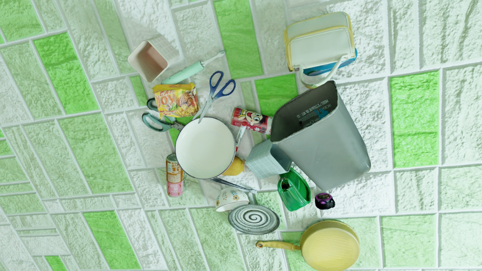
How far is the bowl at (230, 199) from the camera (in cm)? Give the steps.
Opposite edges: (215, 209), (248, 197)
Physical size across the view ≈ 11.5 cm
Size in the image = sqrt((248 - 215)^2 + (209 - 197)^2) = 35 px
Focal length ≈ 350 px
Depth = focal length * physical size / size in the image = 350 * 11.5 / 35 = 115.0 cm
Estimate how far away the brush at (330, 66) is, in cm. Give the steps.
Opposite edges: (304, 74), (357, 52)
Physical size across the view ≈ 14.7 cm
Size in the image = sqrt((357 - 304)^2 + (74 - 52)^2) = 57 px
Depth = focal length * physical size / size in the image = 350 * 14.7 / 57 = 90.3 cm
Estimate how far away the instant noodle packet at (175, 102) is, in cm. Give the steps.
Opposite edges: (154, 101), (198, 101)
Physical size across the view ≈ 12.9 cm
Size in the image = 198 - 154 = 44 px
Depth = focal length * physical size / size in the image = 350 * 12.9 / 44 = 102.6 cm
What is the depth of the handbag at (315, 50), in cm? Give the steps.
Opposite edges: (286, 59), (354, 42)
Physical size across the view ≈ 16.8 cm
Size in the image = sqrt((354 - 286)^2 + (59 - 42)^2) = 70 px
Depth = focal length * physical size / size in the image = 350 * 16.8 / 70 = 84.0 cm
